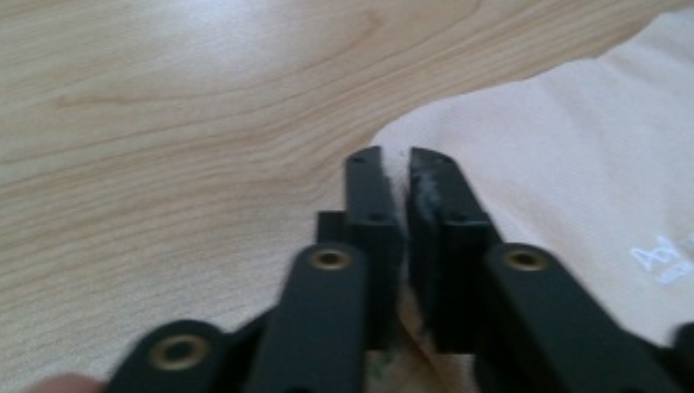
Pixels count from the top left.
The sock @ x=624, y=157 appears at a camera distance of 114mm.
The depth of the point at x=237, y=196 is 116mm.
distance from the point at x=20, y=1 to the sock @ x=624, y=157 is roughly 177mm
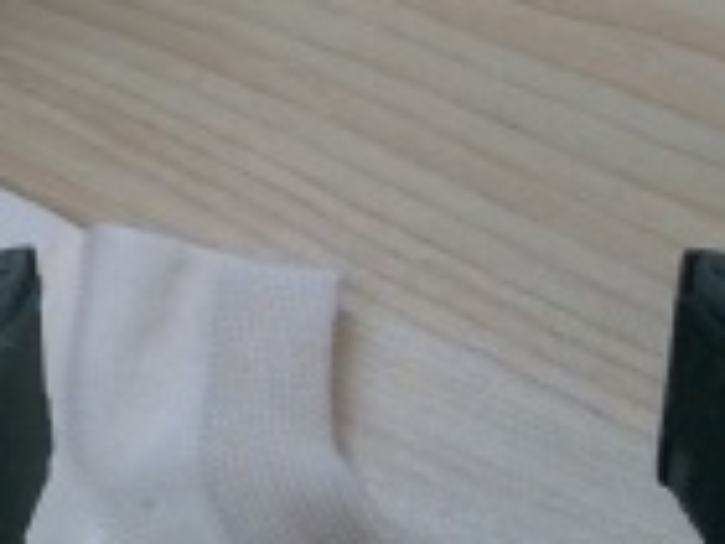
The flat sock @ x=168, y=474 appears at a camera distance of 152mm.
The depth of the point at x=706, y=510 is 97mm.
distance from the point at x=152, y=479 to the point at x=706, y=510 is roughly 80mm
